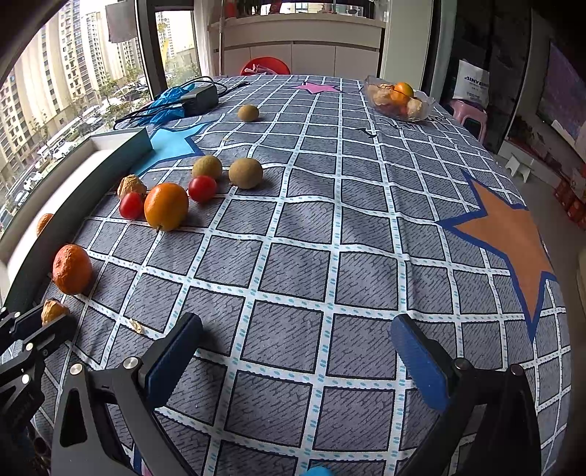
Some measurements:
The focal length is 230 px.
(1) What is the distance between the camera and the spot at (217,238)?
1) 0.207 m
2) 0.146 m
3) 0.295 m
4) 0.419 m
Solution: 2)
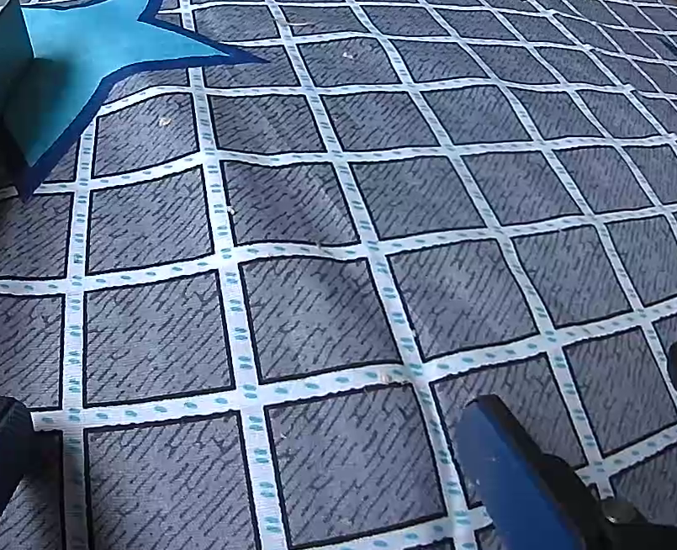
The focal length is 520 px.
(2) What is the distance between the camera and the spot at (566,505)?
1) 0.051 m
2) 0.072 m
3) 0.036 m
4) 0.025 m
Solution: 2)
